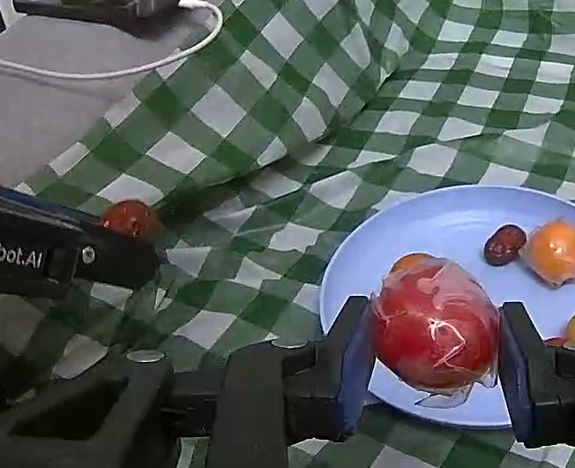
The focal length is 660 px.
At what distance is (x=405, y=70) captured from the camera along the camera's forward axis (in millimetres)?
639

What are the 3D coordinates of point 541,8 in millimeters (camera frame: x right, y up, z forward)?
(265, 239, 633)

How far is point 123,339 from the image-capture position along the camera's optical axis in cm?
42.0

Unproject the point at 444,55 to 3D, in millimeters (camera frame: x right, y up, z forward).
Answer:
(159, 184, 649)

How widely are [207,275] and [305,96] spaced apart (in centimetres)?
17.2

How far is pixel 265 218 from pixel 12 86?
8.27 inches

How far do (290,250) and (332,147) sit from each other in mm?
130

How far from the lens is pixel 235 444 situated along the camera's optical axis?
0.075 m

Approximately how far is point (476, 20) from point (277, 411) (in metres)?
0.678

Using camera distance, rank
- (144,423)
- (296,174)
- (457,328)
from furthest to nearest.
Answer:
(296,174) > (457,328) > (144,423)

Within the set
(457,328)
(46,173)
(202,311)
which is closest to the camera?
(457,328)

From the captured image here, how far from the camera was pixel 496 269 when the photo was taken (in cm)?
42.1

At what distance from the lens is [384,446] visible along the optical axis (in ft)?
1.133

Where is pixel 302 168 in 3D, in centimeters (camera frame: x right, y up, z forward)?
(1.2, 5.4, 54.2)

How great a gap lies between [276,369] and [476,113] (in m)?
0.513

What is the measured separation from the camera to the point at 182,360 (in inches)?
16.02

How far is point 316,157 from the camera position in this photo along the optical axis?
556 mm

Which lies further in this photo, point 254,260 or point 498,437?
point 254,260

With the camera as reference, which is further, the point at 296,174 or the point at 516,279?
the point at 296,174

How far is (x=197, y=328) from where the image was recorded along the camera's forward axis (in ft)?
1.417

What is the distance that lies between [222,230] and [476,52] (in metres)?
0.336

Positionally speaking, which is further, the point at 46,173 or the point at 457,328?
the point at 46,173

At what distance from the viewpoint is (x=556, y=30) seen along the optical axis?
0.623m
